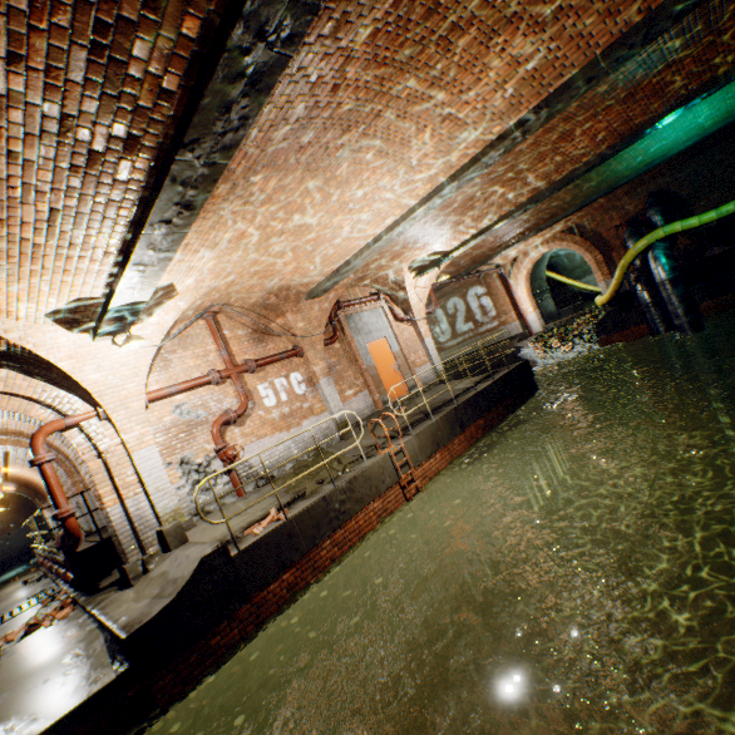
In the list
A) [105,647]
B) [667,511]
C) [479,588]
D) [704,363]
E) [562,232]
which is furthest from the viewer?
[562,232]

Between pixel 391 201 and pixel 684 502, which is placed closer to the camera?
pixel 391 201

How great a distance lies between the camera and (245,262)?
25.7 feet

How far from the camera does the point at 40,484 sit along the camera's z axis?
1859 cm

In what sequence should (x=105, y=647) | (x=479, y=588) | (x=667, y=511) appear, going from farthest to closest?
(x=667, y=511), (x=479, y=588), (x=105, y=647)

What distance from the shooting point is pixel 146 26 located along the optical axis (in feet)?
9.06

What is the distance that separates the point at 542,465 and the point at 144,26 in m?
14.5

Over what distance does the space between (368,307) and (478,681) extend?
1029cm

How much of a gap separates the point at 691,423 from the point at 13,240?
2009cm

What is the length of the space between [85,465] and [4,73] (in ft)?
22.1

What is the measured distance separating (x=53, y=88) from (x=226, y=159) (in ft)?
4.58

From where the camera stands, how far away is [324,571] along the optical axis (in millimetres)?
7281

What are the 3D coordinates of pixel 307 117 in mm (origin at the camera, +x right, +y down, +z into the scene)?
(-668, -2764, 4520)

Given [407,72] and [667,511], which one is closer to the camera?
[407,72]

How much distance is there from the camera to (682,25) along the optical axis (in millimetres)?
6493

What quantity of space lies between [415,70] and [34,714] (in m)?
9.04

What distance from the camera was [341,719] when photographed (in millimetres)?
6644

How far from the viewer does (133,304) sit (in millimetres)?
6226

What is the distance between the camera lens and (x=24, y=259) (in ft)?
15.2

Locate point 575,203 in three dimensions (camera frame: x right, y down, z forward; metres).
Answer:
(7.38, -5.81, 14.74)

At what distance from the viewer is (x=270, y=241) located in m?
7.42

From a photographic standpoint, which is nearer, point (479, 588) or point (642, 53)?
point (642, 53)

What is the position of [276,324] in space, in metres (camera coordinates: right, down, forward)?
(-2.46, -1.15, 10.75)
